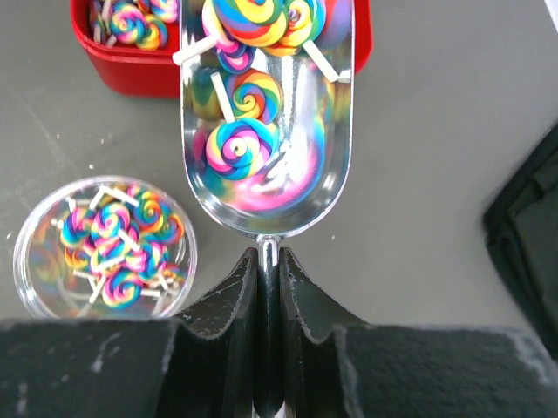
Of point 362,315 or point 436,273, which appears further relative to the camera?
point 436,273

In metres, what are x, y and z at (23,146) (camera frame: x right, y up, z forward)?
(-0.181, 0.046, 0.239)

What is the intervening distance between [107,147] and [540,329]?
1.547 ft

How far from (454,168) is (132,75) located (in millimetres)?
312

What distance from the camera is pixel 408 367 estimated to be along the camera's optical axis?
32 millimetres

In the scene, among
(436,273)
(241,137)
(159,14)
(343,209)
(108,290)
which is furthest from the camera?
(436,273)

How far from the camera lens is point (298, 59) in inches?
5.03

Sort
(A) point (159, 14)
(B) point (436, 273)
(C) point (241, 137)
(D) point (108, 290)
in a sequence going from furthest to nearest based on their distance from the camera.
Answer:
(B) point (436, 273), (A) point (159, 14), (D) point (108, 290), (C) point (241, 137)

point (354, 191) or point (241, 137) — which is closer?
point (241, 137)

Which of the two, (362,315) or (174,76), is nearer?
(174,76)

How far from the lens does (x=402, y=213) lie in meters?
0.335

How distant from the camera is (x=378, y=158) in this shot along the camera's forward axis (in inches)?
12.86

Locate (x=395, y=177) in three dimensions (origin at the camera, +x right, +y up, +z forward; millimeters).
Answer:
(113, 34, 332)

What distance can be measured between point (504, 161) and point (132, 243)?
0.386 metres

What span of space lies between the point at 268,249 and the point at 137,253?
12.8cm

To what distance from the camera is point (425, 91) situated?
343mm

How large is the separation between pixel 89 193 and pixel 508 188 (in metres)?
0.397

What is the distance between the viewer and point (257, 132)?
0.126 meters

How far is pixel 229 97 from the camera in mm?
127

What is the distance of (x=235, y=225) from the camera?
0.406 ft

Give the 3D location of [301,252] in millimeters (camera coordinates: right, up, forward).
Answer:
(20, -36, 303)

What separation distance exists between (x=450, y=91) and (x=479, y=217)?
13.7cm

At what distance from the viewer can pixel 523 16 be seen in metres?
0.384
